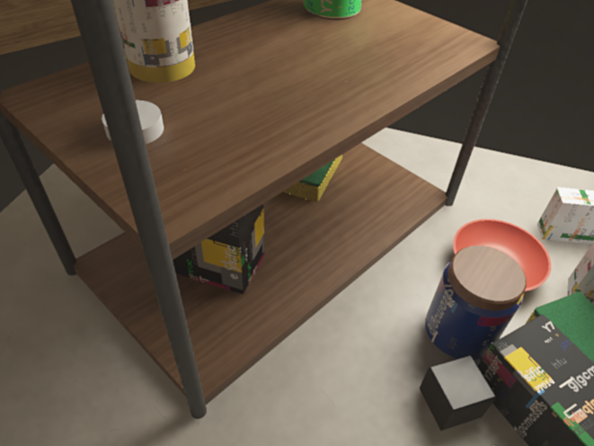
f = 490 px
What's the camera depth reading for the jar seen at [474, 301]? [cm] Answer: 45.8 cm
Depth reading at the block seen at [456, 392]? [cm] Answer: 44.8 cm
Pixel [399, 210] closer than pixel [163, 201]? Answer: nope
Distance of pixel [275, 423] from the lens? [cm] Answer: 47.0 cm
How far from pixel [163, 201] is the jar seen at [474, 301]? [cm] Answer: 29.8 cm
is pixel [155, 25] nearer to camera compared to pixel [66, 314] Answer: yep
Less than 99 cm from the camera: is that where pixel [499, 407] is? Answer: yep
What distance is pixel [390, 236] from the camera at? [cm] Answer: 63.1 cm
